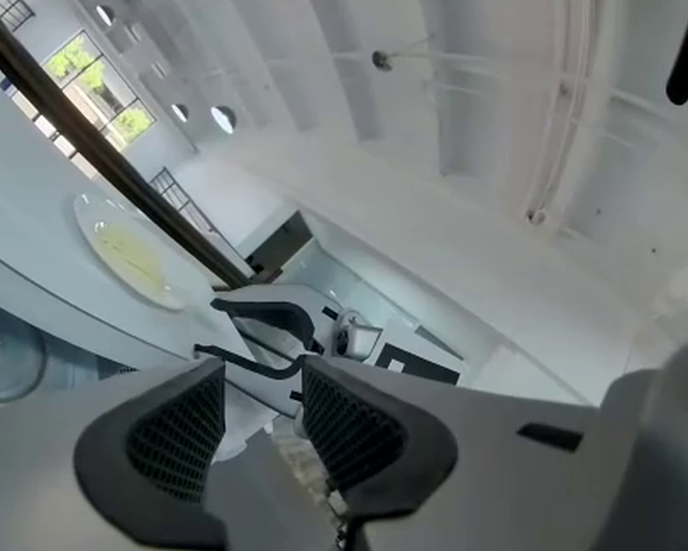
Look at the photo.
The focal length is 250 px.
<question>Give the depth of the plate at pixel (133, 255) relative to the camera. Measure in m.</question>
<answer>0.208 meters.</answer>
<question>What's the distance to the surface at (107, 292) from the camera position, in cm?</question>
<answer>13.7 centimeters.</answer>
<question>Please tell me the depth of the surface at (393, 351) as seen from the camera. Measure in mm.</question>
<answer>That's 198 millimeters.</answer>
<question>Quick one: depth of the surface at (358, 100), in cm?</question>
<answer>About 316.6 centimeters.</answer>
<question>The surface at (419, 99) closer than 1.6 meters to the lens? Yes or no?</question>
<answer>no</answer>
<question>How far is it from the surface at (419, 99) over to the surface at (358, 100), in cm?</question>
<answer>Roughly 93.7 centimeters.</answer>
